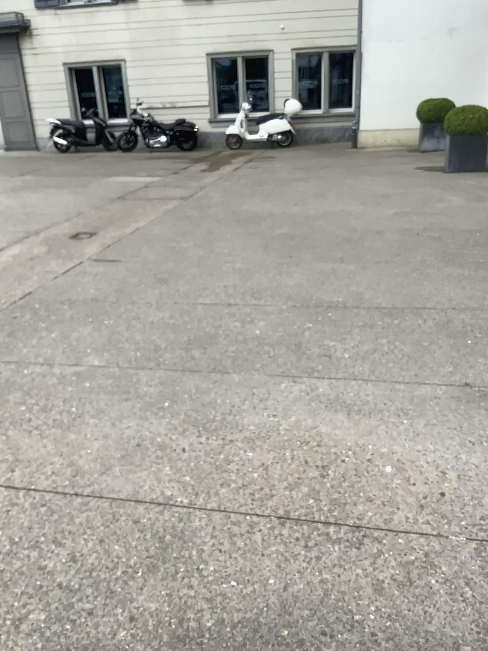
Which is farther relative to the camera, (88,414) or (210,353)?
(210,353)

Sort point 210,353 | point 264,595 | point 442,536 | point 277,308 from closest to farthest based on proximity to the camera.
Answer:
point 264,595, point 442,536, point 210,353, point 277,308

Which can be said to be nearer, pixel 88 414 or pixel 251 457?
pixel 251 457

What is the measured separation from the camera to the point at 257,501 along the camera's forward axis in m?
2.19

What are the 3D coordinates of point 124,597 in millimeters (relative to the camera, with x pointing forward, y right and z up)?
(1812, -395, -930)

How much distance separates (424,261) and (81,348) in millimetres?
3118

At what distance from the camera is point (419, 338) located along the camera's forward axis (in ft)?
11.4

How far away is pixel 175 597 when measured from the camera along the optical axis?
1.80 m

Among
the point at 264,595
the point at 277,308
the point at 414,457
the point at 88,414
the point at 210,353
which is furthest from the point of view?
the point at 277,308

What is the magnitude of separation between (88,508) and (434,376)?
193 centimetres

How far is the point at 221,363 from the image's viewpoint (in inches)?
131

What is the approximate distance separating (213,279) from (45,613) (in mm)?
3322

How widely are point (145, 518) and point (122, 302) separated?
2532 mm

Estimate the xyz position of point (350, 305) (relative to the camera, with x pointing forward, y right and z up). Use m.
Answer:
(4.09, 0.81, 0.10)

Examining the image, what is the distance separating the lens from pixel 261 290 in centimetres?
451

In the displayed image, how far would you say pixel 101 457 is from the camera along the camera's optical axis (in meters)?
2.53

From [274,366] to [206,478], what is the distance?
3.48 feet

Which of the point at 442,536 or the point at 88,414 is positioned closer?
the point at 442,536

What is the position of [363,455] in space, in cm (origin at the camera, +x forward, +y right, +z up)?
(242, 54, -61)

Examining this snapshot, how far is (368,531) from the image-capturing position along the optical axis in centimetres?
200

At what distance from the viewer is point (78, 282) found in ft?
16.3

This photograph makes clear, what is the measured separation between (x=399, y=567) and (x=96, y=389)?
1932mm

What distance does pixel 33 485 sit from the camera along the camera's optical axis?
2363 mm
